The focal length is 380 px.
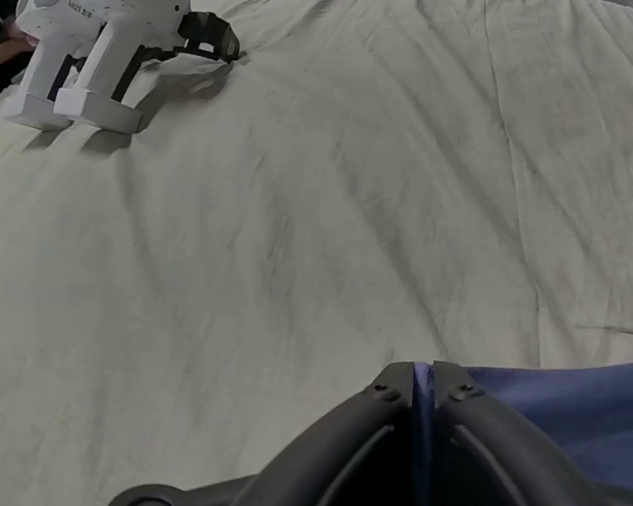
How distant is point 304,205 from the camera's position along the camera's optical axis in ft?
0.90

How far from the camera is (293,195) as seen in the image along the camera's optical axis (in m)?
0.28

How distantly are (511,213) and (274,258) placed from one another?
0.17 metres

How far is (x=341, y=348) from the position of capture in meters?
0.21

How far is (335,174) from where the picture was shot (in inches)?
11.29

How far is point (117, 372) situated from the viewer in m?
0.22

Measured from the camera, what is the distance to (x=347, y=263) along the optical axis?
24.0cm

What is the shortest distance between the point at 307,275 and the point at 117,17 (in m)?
0.34

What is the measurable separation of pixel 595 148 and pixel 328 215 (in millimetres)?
249

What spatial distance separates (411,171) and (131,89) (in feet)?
1.23

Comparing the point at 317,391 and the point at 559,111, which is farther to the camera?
the point at 559,111

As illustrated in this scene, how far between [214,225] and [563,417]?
9.66 inches

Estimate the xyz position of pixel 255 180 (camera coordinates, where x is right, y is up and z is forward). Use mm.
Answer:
(-49, 55, 295)

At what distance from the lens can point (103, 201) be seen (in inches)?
12.24

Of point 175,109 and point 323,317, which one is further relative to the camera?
point 175,109

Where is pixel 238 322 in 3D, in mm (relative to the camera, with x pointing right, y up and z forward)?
(-48, -42, 228)

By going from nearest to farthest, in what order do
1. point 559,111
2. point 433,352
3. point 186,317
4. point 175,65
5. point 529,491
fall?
point 529,491, point 433,352, point 186,317, point 559,111, point 175,65

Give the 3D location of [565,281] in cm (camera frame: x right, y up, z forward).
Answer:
(15.6, -2.3, 20.5)

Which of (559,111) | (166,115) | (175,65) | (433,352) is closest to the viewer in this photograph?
(433,352)

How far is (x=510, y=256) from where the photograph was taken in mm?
223

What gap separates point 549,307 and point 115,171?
37.5cm

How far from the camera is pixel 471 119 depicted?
0.31m

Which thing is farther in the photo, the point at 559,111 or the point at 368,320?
the point at 559,111
